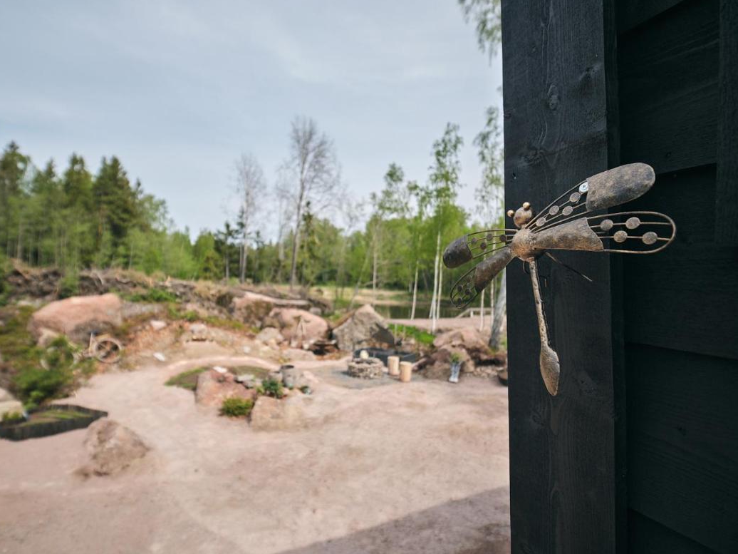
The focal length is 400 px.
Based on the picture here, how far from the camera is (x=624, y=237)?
820 mm

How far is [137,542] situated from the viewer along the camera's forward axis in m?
3.38

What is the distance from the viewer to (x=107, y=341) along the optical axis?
34.0 feet

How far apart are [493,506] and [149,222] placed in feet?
120

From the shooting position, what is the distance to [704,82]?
35.9 inches

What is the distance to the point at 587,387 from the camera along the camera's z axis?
1103mm

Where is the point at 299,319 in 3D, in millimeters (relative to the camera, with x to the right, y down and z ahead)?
(-2571, 1563, 14202)

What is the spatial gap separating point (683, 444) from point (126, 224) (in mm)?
35664

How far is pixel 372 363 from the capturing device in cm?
1002

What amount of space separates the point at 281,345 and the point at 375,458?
8315 millimetres

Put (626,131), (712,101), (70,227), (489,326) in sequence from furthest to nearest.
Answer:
(70,227) → (489,326) → (626,131) → (712,101)

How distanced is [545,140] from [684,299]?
1.91 feet

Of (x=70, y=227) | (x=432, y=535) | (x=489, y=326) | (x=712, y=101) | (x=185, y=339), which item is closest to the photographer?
(x=712, y=101)

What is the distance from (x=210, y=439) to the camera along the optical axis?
5.79 m

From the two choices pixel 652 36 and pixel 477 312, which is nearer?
pixel 652 36

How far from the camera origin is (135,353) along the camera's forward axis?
10.2 meters

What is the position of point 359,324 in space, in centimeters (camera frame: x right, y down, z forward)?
(-38, 163, 1344)

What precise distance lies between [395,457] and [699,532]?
482 cm

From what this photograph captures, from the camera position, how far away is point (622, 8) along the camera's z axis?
1.08 meters

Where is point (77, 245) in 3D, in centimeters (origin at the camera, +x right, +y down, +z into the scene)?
(-2019, -214, 2571)

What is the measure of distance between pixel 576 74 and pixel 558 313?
667mm

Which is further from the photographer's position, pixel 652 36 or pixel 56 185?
pixel 56 185

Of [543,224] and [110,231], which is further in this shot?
[110,231]
